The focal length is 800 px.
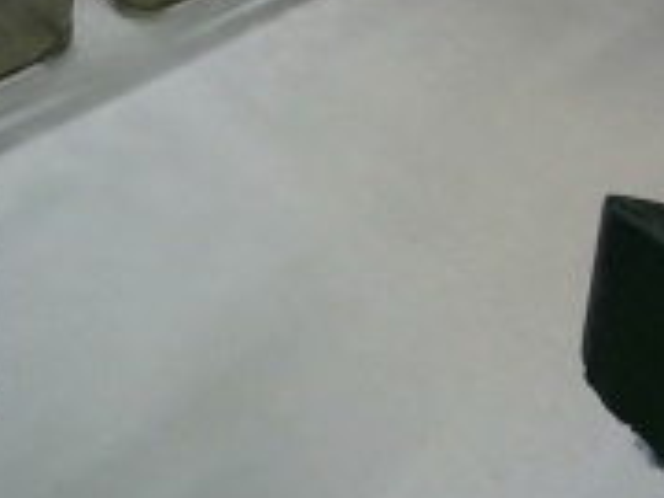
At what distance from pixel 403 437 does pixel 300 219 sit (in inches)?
2.52

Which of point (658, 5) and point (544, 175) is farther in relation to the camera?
point (658, 5)

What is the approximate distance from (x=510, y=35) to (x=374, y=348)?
153mm

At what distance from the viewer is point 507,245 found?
23.4 cm

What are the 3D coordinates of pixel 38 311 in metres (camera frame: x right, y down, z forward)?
(-0.068, 0.015, 0.181)

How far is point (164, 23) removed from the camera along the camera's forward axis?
252mm

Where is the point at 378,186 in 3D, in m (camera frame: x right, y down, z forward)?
(0.013, -0.018, 0.234)

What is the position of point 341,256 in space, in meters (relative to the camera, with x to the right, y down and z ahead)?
(0.002, 0.002, 0.216)

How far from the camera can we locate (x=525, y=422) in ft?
0.657

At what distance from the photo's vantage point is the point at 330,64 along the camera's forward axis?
0.262 metres

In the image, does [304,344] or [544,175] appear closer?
[304,344]

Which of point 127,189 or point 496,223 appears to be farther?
point 496,223

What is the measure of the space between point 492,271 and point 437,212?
23mm

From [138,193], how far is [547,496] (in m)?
0.122

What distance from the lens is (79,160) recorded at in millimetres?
210

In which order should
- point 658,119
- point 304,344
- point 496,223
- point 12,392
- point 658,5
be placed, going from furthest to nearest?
point 658,5
point 658,119
point 496,223
point 304,344
point 12,392

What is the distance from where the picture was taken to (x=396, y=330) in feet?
0.675

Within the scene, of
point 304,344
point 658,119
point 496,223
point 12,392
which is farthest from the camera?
point 658,119

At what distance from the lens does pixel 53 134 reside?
21.3cm

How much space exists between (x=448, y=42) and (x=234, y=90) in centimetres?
8.7

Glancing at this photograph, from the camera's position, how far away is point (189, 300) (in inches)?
7.64

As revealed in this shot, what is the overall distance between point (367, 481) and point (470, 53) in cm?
16.5

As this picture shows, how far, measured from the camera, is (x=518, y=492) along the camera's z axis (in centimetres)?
18.9
